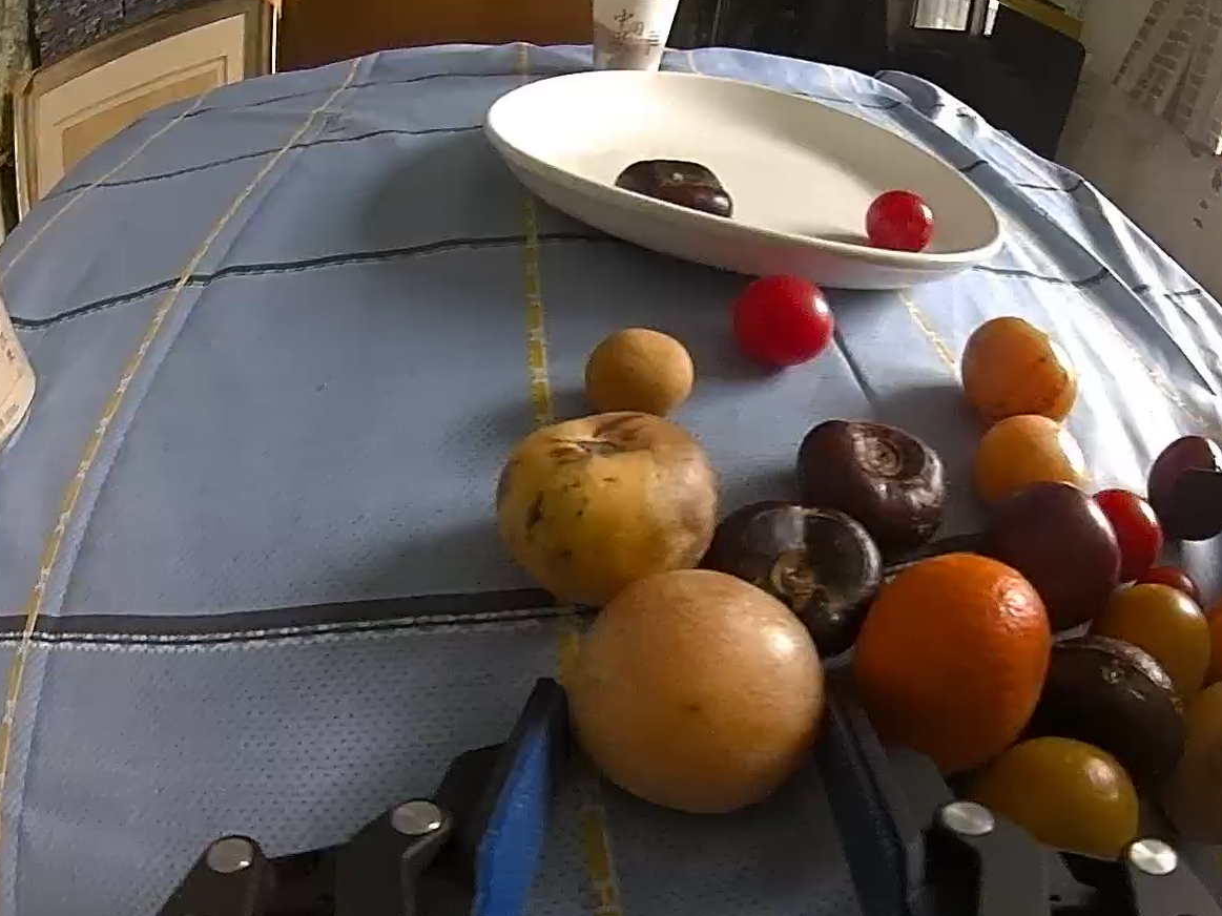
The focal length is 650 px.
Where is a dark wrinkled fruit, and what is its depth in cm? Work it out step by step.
Pixel: (876, 473)
Endpoints: (805, 435), (941, 519)
Size in the image = sqrt((941 - 805)**2 + (519 - 435)**2) = 160 px
True size ~ 4.2 cm
Depth = focal length * true size / size in the image = 650 * 4.2 / 160 = 17.1 cm
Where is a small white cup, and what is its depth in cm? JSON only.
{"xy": [632, 17], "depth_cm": 37.9}
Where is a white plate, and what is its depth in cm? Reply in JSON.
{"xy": [801, 169], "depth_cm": 32.8}
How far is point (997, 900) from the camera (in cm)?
5.8
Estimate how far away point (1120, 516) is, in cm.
16.7
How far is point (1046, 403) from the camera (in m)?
0.188
